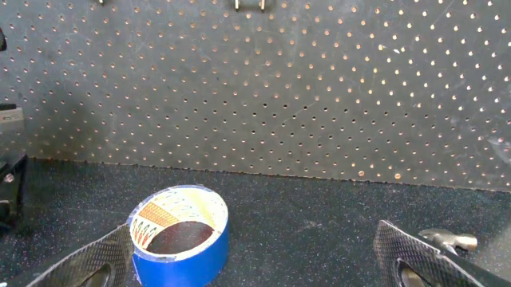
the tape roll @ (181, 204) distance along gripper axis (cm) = 13.2
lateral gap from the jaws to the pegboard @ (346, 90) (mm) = 108 to the right
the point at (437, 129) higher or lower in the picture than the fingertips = higher
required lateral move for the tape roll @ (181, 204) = left
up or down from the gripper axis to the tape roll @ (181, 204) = down
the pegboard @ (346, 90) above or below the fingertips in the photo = above
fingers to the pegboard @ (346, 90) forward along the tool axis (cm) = 24.1
